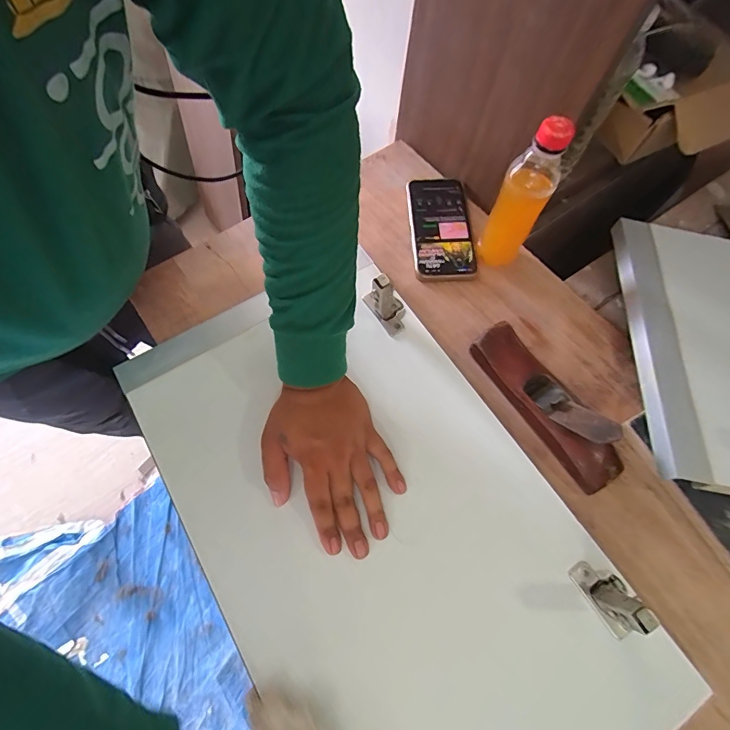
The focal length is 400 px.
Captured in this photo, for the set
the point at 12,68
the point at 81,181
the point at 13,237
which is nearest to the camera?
the point at 12,68

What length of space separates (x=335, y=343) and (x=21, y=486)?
3.774ft

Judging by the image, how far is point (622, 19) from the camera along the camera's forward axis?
1.038 feet

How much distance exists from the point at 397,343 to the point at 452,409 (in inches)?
3.68

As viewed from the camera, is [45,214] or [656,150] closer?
[45,214]

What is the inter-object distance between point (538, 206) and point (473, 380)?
0.637ft

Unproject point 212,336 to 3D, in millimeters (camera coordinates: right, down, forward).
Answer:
(-174, -32, 455)

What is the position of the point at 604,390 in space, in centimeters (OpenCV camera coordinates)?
(26.9, 3.0, 46.7)

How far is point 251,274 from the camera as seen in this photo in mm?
508

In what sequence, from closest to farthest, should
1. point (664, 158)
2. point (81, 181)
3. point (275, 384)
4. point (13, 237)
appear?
point (13, 237)
point (81, 181)
point (275, 384)
point (664, 158)

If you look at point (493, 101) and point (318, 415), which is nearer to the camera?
point (318, 415)

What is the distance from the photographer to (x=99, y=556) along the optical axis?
99.4 cm

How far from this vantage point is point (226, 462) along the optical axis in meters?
0.397

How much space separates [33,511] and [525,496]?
3.984 feet

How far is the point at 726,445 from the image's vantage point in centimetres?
38.8

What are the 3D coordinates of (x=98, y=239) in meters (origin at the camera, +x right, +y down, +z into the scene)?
(-0.188, -0.088, 0.277)

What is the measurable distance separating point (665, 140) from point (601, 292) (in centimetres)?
19.8

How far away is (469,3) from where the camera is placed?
0.418 m

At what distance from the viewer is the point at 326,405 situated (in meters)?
0.375

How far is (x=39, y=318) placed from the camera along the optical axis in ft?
0.892

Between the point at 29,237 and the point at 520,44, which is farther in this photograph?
the point at 520,44

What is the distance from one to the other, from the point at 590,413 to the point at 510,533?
0.468 feet

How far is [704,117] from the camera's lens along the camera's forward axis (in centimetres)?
51.7
